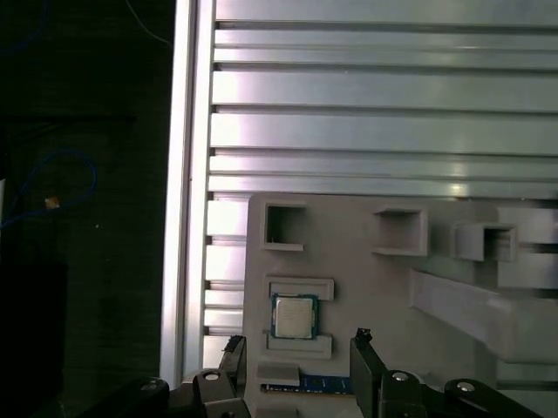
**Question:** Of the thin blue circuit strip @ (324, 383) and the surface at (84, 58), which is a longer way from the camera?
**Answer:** the surface at (84, 58)

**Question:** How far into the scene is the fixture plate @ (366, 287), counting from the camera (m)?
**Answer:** 0.297 meters

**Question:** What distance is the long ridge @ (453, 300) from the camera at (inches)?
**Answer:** 8.8 inches

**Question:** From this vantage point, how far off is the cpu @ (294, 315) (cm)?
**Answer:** 28.3 centimeters

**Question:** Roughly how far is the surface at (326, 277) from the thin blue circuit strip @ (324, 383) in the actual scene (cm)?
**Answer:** 8.6 centimeters

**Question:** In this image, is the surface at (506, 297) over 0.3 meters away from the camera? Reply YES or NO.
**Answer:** NO

